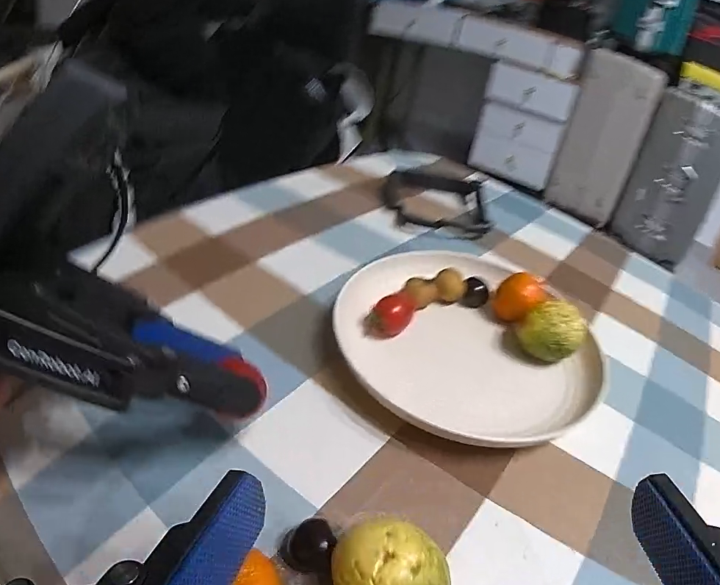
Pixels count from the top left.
Are the camera and the spot at 674,27 separated by more than 0.74m? Answer yes or no.
Yes.
Give me the range from the camera to the spot at 217,465. Report lengths in m. Roughly is fine.
Approximately 0.22m.
Kindly provide the distance between the spot at 633,12 and the spot at 674,27. Report lengths in m. Roughly is fine.
Approximately 0.17m.
For the spot at 618,184 and the spot at 233,84, which is farther from the camera?
The spot at 618,184.
Please report the distance between the lens and the spot at 330,37. Report lengths in m. Roughly is fine.
Approximately 1.95m.
how far behind the spot at 249,294, depth-wise, is the spot at 633,12 (m)? Roughly is fine.
Approximately 0.89m.
